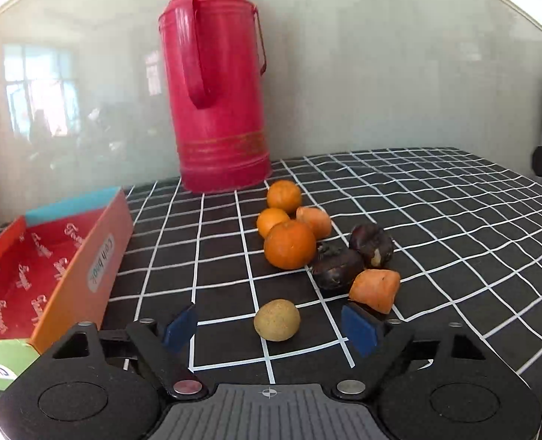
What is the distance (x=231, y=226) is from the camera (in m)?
0.301

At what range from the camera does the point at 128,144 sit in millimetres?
472

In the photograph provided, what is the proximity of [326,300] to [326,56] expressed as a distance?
480mm

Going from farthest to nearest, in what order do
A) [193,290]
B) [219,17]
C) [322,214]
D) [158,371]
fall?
[219,17] > [322,214] > [193,290] > [158,371]

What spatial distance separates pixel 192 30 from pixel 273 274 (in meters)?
0.292

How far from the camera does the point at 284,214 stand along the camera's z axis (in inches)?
10.21

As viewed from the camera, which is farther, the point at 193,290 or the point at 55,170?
the point at 55,170

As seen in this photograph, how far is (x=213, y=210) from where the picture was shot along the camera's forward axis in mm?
341

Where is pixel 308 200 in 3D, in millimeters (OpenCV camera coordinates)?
(46, -25, 346)

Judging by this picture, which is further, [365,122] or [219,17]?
[365,122]

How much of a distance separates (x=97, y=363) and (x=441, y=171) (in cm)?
52.0

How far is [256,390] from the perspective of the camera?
58mm

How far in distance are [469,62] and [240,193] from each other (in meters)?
0.706

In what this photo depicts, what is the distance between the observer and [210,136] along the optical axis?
36.7 centimetres

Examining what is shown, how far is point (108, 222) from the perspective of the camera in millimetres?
230

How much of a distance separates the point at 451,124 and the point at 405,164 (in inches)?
11.49

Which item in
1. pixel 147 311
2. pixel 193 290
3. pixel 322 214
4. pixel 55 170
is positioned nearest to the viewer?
pixel 147 311

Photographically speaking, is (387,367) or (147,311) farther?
(147,311)

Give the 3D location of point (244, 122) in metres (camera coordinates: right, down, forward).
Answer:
(-0.037, -0.139, 0.376)

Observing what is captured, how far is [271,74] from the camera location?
0.473m

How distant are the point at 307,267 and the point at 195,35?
11.46 inches

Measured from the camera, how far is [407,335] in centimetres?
8.0

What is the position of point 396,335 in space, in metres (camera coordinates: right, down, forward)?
(0.042, 0.038, 0.081)
